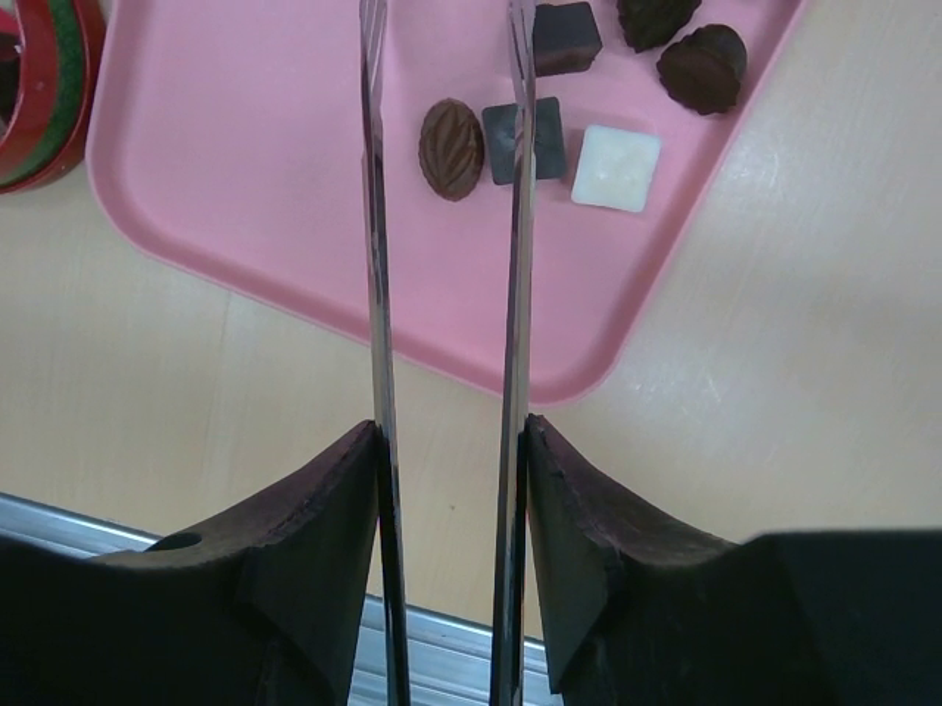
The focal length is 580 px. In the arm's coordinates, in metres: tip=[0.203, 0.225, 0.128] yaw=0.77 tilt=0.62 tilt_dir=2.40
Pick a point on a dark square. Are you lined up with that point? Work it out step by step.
Dark square: pixel (551, 141)
Spot straight below the gripper: (470, 343)
Offset right in the image ≈ 0.029 m
Offset up in the image ≈ 0.078 m
Image right, in the arm's axes = (cos(yaw), sin(yaw)) = (cos(0.77), sin(0.77)) = (0.718, 0.696)
Image up, in the arm's axes = (-sin(yaw), cos(yaw)) = (-0.696, 0.718)
Move = offset right · image right + offset up · image up = 0.029 · (0.718, 0.696) + 0.078 · (-0.696, 0.718) = (-0.033, 0.076) m
Goal = tip + move = (0.203, 0.225) + (-0.033, 0.076) = (0.170, 0.301) m
Distance to move = √((-0.033)² + 0.076²) = 0.083 m
Lined up (within 0.02 m)? 0.083 ≥ 0.02, so no
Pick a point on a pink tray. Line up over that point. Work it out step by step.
Pink tray: pixel (265, 133)
Spot straight below the gripper: (470, 343)
Offset right in the image ≈ -0.077 m
Offset up in the image ≈ 0.084 m
Image right, in the arm's axes = (cos(yaw), sin(yaw)) = (cos(0.77), sin(0.77)) = (0.718, 0.696)
Image up, in the arm's axes = (-sin(yaw), cos(yaw)) = (-0.696, 0.718)
Move = offset right · image right + offset up · image up = -0.077 · (0.718, 0.696) + 0.084 · (-0.696, 0.718) = (-0.114, 0.007) m
Goal = tip + move = (0.203, 0.225) + (-0.114, 0.007) = (0.089, 0.232) m
Distance to move = √((-0.114)² + 0.007²) = 0.114 m
Lined up before moving (within 0.02 m)? 0.114 ≥ 0.02, so no
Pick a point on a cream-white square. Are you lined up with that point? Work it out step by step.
Cream-white square: pixel (615, 166)
Spot straight below the gripper: (470, 343)
Offset right in the image ≈ 0.053 m
Offset up in the image ≈ 0.069 m
Image right, in the arm's axes = (cos(yaw), sin(yaw)) = (cos(0.77), sin(0.77)) = (0.718, 0.696)
Image up, in the arm's axes = (-sin(yaw), cos(yaw)) = (-0.696, 0.718)
Move = offset right · image right + offset up · image up = 0.053 · (0.718, 0.696) + 0.069 · (-0.696, 0.718) = (-0.010, 0.086) m
Goal = tip + move = (0.203, 0.225) + (-0.010, 0.086) = (0.193, 0.311) m
Distance to move = √((-0.010)² + 0.086²) = 0.087 m
Lined up (within 0.02 m)? 0.087 ≥ 0.02, so no
